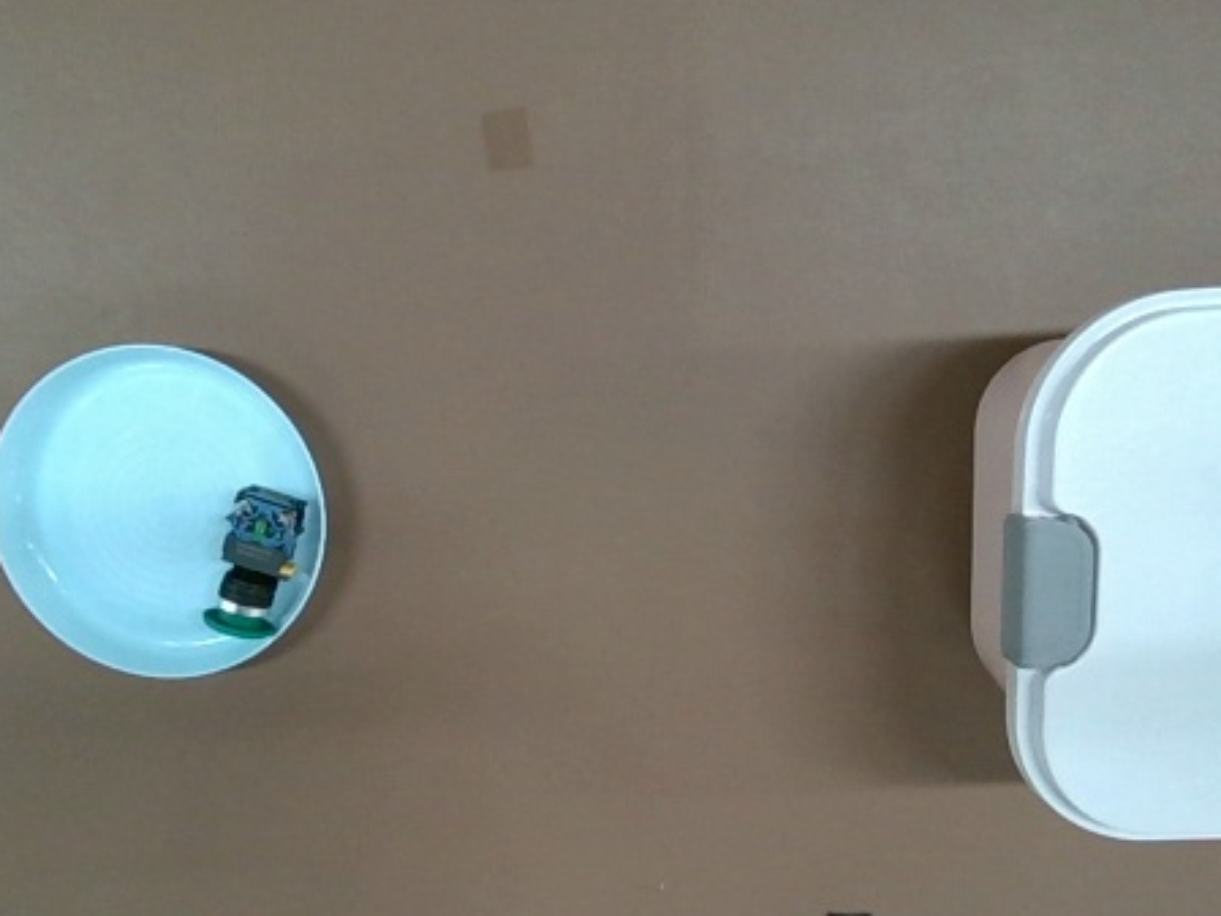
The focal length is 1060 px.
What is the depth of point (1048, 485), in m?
0.426
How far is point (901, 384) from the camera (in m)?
0.568
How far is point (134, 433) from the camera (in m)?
0.578
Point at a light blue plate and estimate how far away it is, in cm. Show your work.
Pixel: (121, 466)
Endpoints: (42, 624), (267, 399)
Size in pixels = √((267 - 42)² + (624 - 399)²) = 318 px
True size ≈ 18.3 cm
Depth = focal length × true size / size in pixels = 1060 × 18.3 / 318 = 61.0 cm
